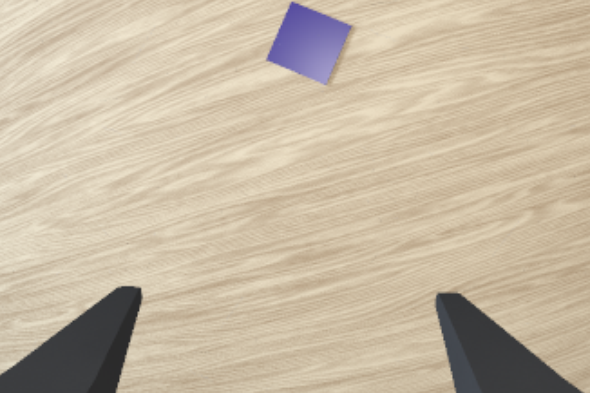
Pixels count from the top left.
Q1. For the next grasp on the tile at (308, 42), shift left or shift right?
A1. right

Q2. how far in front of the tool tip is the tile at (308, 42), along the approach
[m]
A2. 0.265

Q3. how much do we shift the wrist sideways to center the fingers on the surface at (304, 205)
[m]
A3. right 0.010

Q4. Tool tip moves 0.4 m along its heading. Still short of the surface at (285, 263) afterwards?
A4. Nope.

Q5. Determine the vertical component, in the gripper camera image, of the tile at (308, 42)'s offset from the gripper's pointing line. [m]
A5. up 0.010

